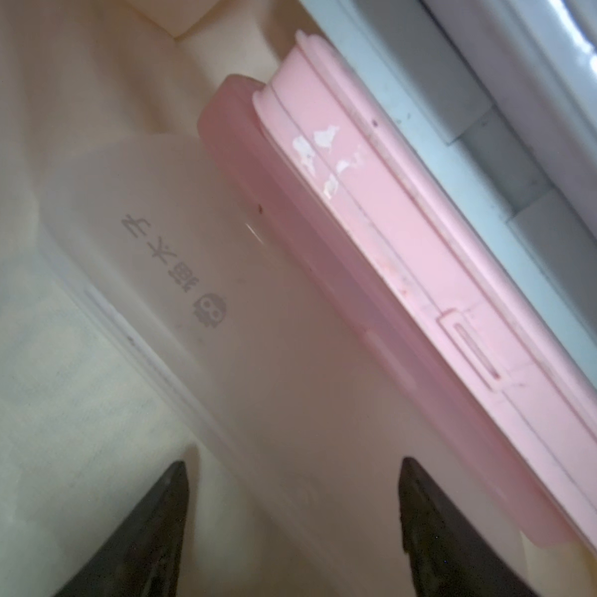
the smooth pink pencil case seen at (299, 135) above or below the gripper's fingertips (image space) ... Above
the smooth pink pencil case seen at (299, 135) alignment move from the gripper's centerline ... Right by 0.002 m; up by 0.082 m
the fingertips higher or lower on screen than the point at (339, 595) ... Higher
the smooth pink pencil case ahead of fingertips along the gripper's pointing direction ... 0.045 m
